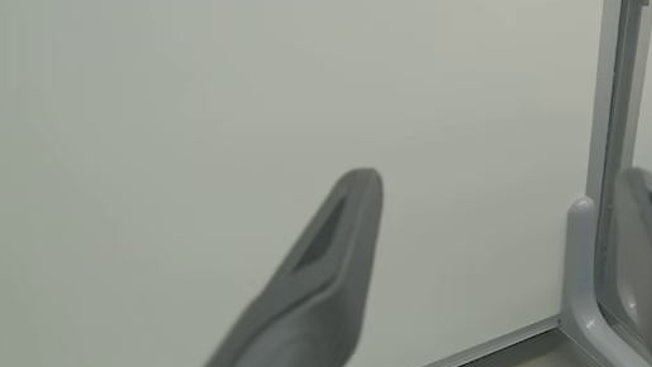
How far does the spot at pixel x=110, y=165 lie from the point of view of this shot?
0.541 m
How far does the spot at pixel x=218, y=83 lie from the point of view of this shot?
0.536 m
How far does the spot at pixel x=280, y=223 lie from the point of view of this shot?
0.602 m
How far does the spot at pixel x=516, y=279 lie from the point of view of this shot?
0.719 m
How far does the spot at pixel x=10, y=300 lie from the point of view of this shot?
0.564 m
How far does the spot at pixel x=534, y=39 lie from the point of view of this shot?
0.596 m
